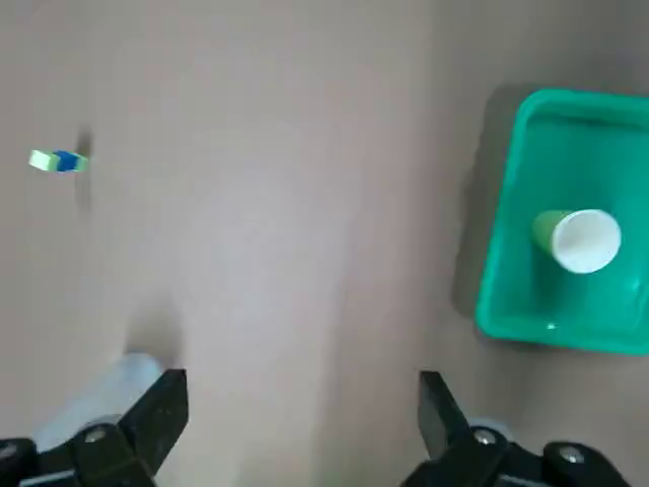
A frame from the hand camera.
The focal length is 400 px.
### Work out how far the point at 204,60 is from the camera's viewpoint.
53.0 cm

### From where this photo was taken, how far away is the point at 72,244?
60.1 cm

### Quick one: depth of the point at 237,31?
51.9 cm

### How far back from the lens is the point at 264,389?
63.1 cm

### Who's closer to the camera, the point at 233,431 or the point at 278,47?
the point at 278,47

